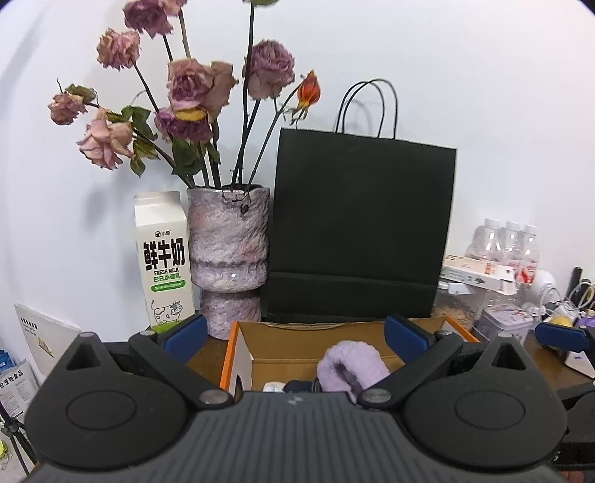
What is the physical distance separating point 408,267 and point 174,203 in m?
0.345

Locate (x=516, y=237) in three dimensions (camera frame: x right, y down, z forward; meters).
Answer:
(0.470, -0.023, 0.453)

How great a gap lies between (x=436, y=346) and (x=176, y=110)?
29.5 centimetres

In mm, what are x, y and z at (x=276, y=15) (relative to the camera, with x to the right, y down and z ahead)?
(-37, -434, 382)

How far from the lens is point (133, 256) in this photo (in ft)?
1.700

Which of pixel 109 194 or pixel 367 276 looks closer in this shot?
pixel 367 276

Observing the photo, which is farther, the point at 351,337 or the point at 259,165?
the point at 259,165

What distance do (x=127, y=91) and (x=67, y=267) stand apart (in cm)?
46.2

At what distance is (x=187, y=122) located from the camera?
25.8 cm

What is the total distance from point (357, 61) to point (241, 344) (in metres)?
0.495

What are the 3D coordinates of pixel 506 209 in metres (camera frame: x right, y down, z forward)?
(0.439, -0.080, 0.452)

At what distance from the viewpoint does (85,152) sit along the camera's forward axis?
0.230 m

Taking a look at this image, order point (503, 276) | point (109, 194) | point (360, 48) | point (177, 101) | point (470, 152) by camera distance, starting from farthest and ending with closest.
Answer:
point (109, 194) → point (470, 152) → point (360, 48) → point (503, 276) → point (177, 101)

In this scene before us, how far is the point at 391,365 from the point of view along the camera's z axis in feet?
1.227

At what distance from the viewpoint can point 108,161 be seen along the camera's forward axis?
9.81 inches

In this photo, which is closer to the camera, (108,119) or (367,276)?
(108,119)

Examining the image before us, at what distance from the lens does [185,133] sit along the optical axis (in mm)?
274

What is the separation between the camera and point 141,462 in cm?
3.4

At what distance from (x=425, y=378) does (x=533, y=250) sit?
59.5 centimetres

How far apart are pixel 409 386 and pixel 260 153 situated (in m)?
0.442

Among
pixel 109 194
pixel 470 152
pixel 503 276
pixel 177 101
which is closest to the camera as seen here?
pixel 177 101

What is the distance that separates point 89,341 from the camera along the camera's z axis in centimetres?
7.2

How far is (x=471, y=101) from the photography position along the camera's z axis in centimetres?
40.4
